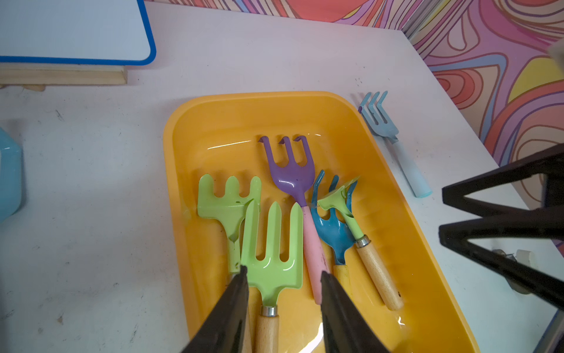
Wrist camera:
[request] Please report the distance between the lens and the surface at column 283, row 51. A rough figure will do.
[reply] Approximately 16 in.
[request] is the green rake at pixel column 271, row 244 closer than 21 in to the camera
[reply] Yes.
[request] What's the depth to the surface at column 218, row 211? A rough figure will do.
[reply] Approximately 9 in.
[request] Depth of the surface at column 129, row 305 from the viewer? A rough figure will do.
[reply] Approximately 7 in.
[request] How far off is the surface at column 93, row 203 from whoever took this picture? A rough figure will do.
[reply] Approximately 8 in.
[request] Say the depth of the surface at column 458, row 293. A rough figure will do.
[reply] Approximately 12 in.
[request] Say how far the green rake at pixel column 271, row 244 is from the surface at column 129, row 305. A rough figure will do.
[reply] Approximately 6 in.
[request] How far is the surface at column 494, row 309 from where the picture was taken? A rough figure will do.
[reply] Approximately 12 in.
